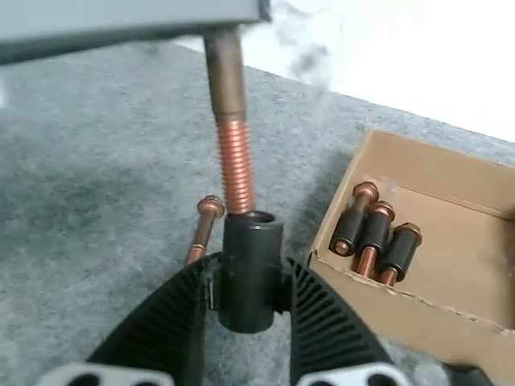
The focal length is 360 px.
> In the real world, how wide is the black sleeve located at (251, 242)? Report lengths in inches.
0.8 inches.
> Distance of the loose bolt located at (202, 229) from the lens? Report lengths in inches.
9.9 inches.
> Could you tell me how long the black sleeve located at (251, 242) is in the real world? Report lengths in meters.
0.039 meters.
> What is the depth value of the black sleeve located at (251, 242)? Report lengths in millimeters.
108 millimeters.
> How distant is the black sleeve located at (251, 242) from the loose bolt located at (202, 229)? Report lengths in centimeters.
14.9 centimeters.
